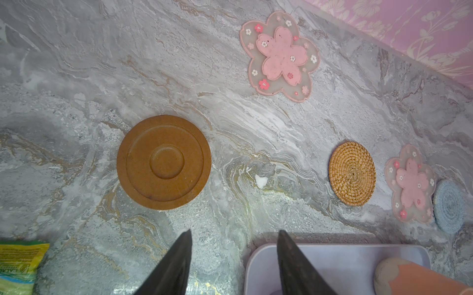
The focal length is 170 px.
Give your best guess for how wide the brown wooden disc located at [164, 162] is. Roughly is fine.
11 centimetres

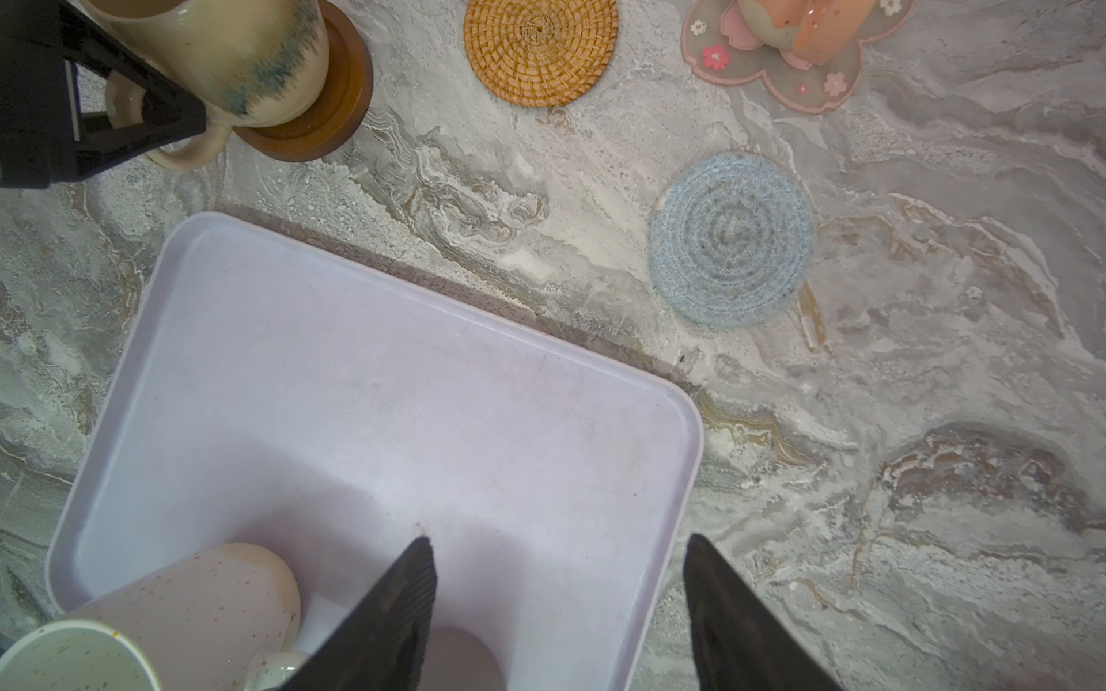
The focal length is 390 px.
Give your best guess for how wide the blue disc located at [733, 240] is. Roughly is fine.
10 centimetres

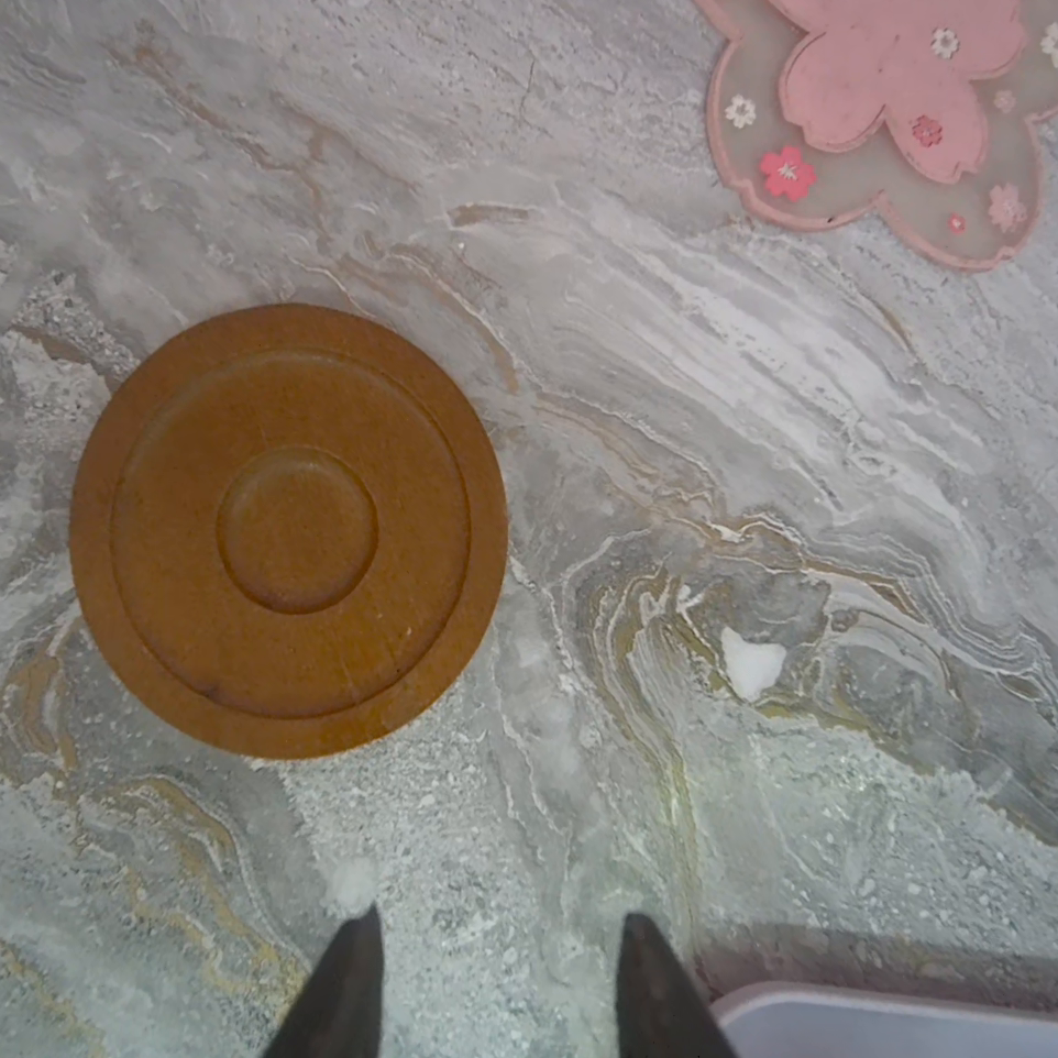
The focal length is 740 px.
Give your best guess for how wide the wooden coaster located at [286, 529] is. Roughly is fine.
11 centimetres

